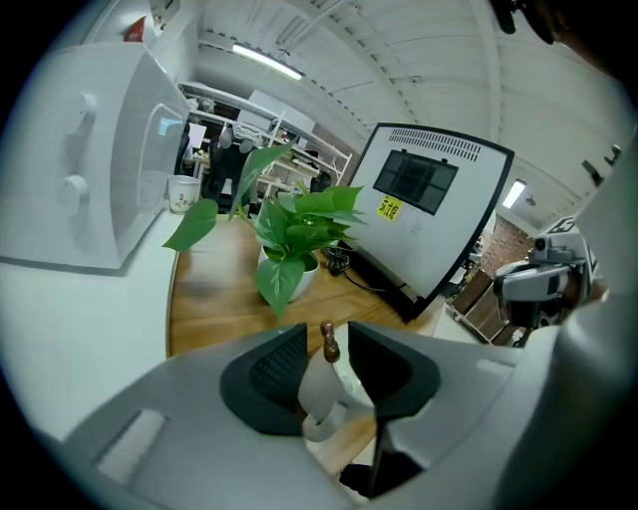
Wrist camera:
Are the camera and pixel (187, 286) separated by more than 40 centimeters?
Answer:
no
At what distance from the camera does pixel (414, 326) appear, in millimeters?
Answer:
roughly 345 millimeters
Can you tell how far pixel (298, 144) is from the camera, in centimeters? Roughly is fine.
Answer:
roughly 299 centimeters
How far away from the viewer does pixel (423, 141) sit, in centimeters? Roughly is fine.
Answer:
roughly 31 centimeters
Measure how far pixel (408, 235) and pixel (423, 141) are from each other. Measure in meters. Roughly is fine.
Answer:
roughly 0.27 meters
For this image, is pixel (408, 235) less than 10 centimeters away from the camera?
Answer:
no
